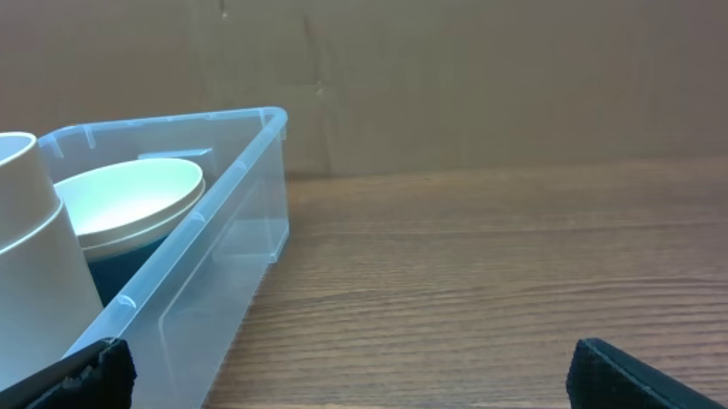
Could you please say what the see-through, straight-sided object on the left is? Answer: It is a clear plastic storage bin.
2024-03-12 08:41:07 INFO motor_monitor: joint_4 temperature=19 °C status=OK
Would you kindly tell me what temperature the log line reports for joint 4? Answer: The log line reports a temperature of 19 °C for joint 4.
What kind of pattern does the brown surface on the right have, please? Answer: A wood grain pattern.
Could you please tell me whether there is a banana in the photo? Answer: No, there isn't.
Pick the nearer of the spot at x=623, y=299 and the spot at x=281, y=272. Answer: the spot at x=623, y=299
